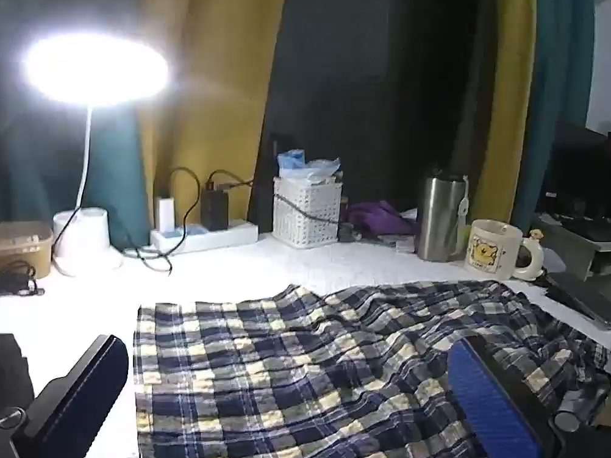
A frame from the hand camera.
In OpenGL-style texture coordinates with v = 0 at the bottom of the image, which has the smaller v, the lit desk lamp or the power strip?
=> the power strip
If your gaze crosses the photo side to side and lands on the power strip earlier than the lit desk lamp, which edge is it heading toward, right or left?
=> left
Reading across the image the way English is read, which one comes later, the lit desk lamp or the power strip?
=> the power strip
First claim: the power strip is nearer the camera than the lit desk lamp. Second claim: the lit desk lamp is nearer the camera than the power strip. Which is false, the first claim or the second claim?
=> the first claim
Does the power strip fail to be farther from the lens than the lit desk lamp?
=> no
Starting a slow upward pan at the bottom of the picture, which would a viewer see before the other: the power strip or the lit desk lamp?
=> the power strip
